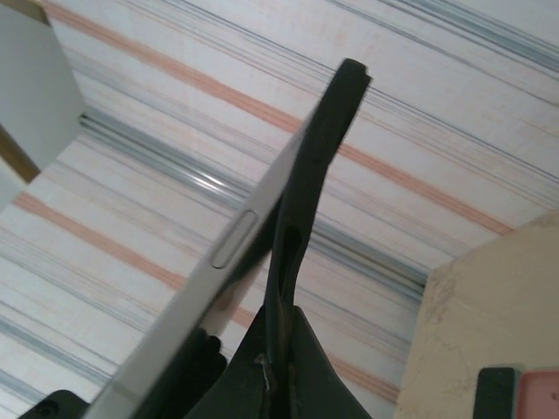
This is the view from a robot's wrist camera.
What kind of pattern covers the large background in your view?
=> Stripes on a pale background
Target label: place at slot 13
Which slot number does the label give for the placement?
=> Slot 13
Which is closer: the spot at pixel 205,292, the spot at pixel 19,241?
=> The spot at pixel 205,292.
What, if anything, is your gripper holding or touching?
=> A thin, flat silver-edged object
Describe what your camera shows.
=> Dark gripper parts are up close beside a slim silver-edged object with a rounded slot on its side, in front of a pale striped background, with a beige surface and a small pink and dark item at the lower right.
